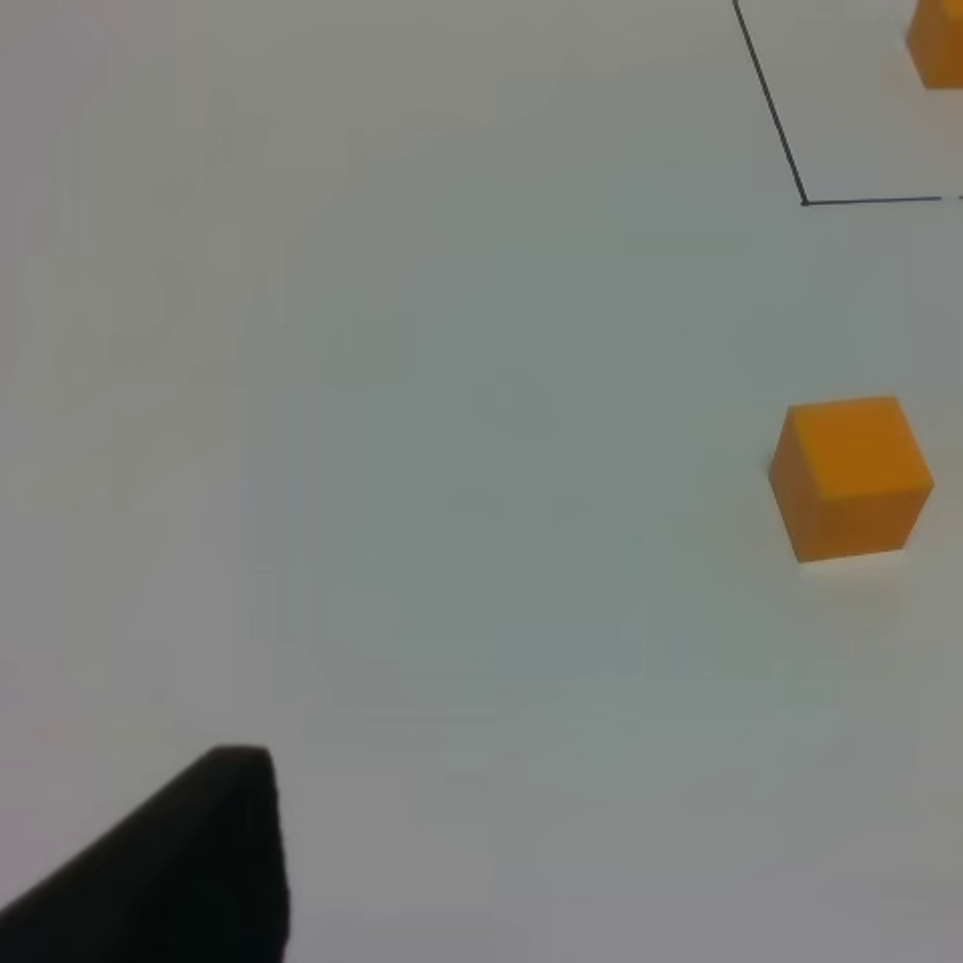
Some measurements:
Moving forward 32 centimeters along where it's aimed, does the hand stay short of the orange block at [851, 482]? Return a boolean.
false
How far is the orange block at [851, 482] laterally from where the fingertips are?
right: 6.3 centimeters
